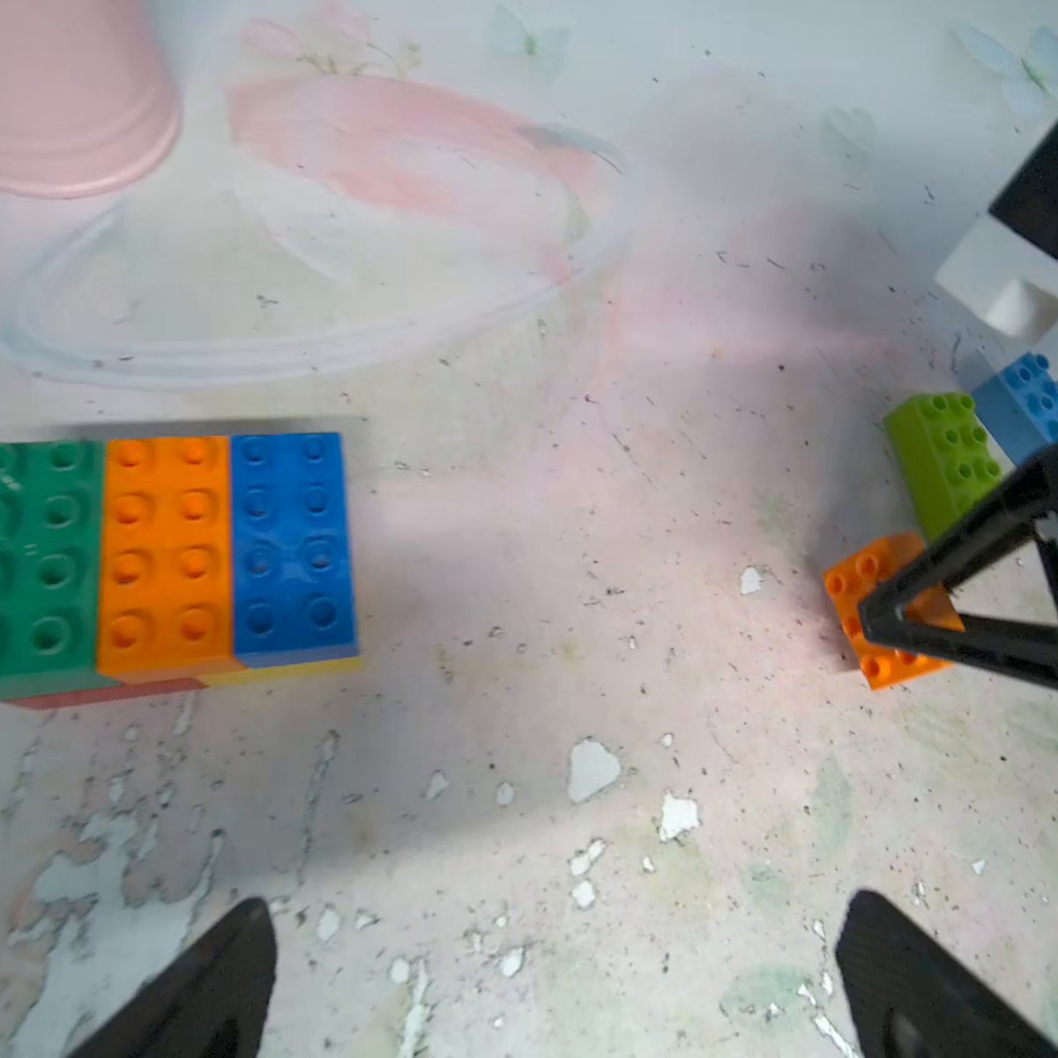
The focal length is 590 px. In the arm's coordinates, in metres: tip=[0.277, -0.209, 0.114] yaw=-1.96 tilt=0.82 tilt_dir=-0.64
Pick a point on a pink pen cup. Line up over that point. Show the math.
Pink pen cup: at (33, 85)
Where the gripper would land: (476, 838)
Gap right in the picture: about -0.160 m
Gap up in the picture: about 0.225 m
Picture right, in the arm's axes = (cos(yaw), sin(yaw)) = (cos(-1.96), sin(-1.96)) = (-0.379, -0.925)
Picture up, in the arm's axes = (-sin(yaw), cos(yaw)) = (0.925, -0.379)
Move = gap right * picture right + gap up * picture up = -0.160 * (-0.379, -0.925) + 0.225 * (0.925, -0.379) = (0.269, 0.063) m
Goal = tip + move = (0.277, -0.209) + (0.269, 0.063) = (0.546, -0.146) m
Distance to move = sqrt(0.269^2 + 0.063^2) = 0.276 m
Lined up already (within 0.02 m)? 0.276 >= 0.02, so no
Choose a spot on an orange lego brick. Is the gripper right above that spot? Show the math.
Orange lego brick: at (162, 629)
Where the gripper would land: (476, 838)
Gap right in the picture: about -0.090 m
Gap up in the picture: about 0.054 m
Picture right, in the arm's axes = (cos(yaw), sin(yaw)) = (cos(-1.96), sin(-1.96)) = (-0.379, -0.925)
Picture up, in the arm's axes = (-sin(yaw), cos(yaw)) = (0.925, -0.379)
Move = gap right * picture right + gap up * picture up = -0.090 * (-0.379, -0.925) + 0.054 * (0.925, -0.379) = (0.084, 0.063) m
Goal = tip + move = (0.277, -0.209) + (0.084, 0.063) = (0.361, -0.146) m
Distance to move = sqrt(0.084^2 + 0.063^2) = 0.105 m
Lined up (within 0.02 m)? 0.105 >= 0.02, so no
